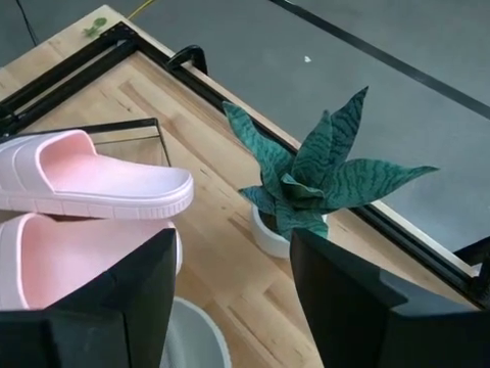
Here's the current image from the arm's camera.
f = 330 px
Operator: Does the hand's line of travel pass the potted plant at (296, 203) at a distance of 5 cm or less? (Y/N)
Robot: N
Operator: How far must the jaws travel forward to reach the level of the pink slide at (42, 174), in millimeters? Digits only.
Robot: 185
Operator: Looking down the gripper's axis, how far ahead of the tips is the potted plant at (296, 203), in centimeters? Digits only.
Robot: 24.8
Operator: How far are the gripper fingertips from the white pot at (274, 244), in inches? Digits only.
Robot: 13.6
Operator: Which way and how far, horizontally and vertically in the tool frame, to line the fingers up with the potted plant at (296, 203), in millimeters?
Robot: 91 to the right and 97 down
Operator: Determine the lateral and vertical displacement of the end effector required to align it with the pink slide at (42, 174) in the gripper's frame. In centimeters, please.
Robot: 15.8 to the left and 4.0 down
